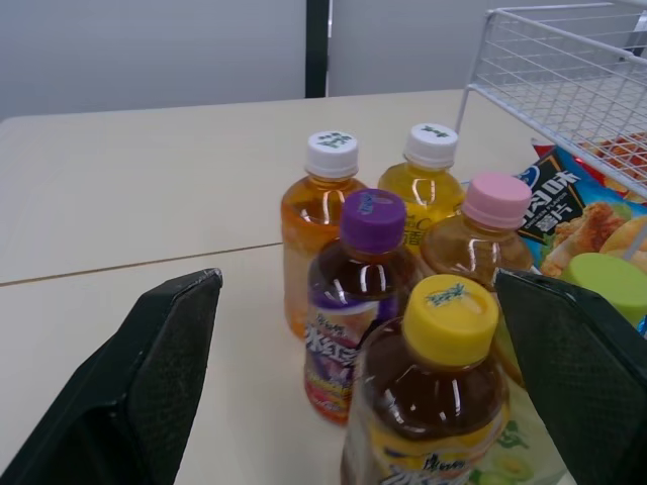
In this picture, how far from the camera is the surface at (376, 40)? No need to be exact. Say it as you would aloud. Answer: Eight hundred sixteen millimetres.
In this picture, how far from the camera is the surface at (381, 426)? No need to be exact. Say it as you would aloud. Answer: One hundred forty-three millimetres.
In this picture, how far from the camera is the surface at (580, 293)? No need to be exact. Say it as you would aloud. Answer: Seventy-five millimetres.
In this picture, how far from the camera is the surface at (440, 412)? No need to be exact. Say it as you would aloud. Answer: One hundred thirty-five millimetres.
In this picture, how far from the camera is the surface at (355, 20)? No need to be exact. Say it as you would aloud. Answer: Seven hundred eighty-two millimetres.
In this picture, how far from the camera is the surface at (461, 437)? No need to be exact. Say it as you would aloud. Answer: One hundred thirty-six millimetres.
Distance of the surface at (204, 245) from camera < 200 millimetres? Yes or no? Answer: No.
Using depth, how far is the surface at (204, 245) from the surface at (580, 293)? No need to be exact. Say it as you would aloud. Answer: Three hundred fifty-two millimetres.
